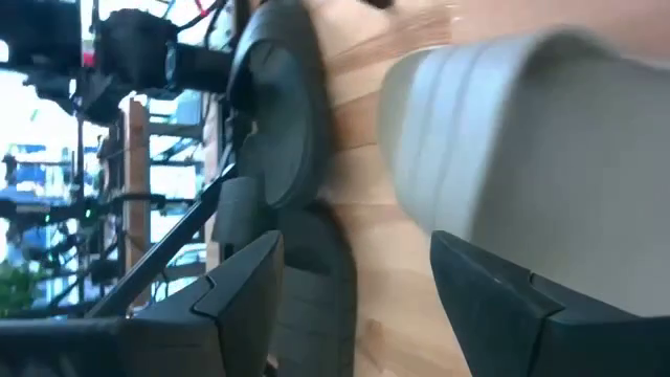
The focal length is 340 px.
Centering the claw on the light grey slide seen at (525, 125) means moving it ninety-one millimetres to the right and twenty-three millimetres up.
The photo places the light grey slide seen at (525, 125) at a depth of one hundred eighty-one millimetres.
